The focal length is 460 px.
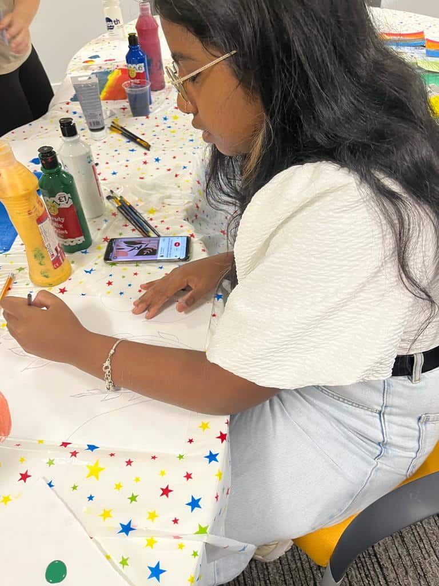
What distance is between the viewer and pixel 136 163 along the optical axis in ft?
3.71

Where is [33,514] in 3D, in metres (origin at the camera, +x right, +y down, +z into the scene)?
(-0.21, 0.25, 0.53)

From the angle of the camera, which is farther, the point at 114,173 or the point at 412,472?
the point at 114,173

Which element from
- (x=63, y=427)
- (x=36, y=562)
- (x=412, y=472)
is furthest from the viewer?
(x=412, y=472)

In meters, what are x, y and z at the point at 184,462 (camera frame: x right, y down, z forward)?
(-0.04, 0.21, 0.57)

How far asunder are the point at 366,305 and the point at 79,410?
15.9 inches

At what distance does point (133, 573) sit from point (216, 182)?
0.68 m

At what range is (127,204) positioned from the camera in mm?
991

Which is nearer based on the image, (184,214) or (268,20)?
(268,20)

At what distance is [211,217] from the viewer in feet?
3.58

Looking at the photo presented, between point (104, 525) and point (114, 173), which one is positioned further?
point (114, 173)

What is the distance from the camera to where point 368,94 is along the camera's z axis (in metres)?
0.57

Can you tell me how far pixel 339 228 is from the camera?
51 centimetres

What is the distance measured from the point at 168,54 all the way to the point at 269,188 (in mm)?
1271

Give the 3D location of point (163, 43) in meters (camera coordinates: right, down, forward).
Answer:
(-0.20, -0.91, 1.68)

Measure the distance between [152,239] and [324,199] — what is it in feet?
1.52

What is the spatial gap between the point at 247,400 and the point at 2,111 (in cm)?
139

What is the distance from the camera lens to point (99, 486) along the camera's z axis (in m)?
0.55

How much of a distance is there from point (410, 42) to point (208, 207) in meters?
1.05

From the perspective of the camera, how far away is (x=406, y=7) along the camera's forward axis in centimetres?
253

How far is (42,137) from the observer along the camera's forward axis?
4.00 feet

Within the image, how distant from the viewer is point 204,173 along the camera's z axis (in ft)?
3.59

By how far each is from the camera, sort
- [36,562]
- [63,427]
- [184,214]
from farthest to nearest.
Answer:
[184,214] > [63,427] > [36,562]
